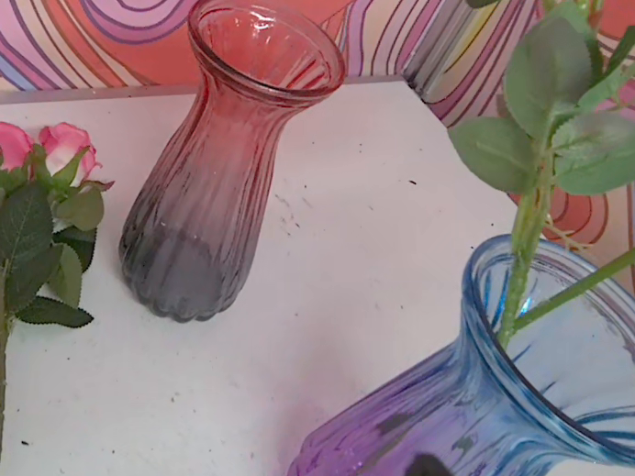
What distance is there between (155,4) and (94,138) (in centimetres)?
14.8

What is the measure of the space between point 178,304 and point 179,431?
81 millimetres

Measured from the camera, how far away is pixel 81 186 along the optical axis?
0.483 metres

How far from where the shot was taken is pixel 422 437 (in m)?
0.334

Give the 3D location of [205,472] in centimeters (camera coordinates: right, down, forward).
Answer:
(-7.6, 14.0, 41.5)

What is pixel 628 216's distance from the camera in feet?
2.474

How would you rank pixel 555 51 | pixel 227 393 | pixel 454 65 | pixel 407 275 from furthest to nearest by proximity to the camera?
1. pixel 454 65
2. pixel 407 275
3. pixel 227 393
4. pixel 555 51

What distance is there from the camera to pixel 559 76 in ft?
0.863

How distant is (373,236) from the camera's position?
0.633m

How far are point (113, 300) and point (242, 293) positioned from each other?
11.0cm

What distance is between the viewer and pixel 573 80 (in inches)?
10.29

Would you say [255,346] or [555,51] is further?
[255,346]

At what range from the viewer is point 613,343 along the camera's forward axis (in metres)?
0.325

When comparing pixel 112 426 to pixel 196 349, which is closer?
pixel 112 426

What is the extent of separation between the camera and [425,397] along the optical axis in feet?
1.095

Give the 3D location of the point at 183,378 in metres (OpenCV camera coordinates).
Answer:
(-0.098, 0.092, 0.448)

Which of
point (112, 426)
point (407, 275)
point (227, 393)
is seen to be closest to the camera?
point (112, 426)

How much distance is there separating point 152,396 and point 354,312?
199mm

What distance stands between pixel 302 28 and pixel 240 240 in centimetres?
14.2

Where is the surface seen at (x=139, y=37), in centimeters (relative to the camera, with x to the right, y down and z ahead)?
(-18.8, -19.8, 60.9)

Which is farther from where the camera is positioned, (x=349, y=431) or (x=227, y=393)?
(x=227, y=393)

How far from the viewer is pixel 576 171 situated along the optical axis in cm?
27.8

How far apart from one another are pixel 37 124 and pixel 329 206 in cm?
29.6
